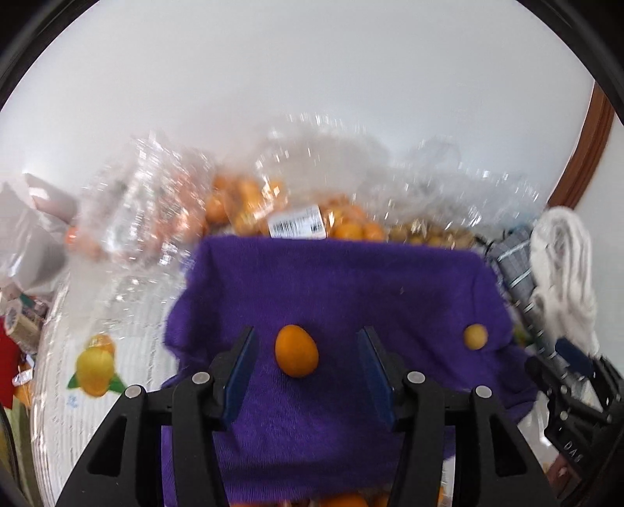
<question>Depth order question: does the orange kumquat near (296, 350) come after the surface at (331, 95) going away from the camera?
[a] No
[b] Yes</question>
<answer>a</answer>
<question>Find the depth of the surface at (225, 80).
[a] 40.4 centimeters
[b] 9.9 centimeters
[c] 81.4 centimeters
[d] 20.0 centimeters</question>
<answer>d</answer>
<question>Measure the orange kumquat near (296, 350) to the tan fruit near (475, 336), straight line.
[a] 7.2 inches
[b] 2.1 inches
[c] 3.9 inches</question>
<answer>a</answer>
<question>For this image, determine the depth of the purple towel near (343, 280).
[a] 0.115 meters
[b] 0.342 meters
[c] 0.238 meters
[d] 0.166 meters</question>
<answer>c</answer>
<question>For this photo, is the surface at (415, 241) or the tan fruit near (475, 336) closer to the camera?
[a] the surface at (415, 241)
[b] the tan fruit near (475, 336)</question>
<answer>b</answer>
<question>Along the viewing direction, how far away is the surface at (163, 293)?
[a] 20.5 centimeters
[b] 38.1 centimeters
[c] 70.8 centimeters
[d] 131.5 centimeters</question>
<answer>a</answer>
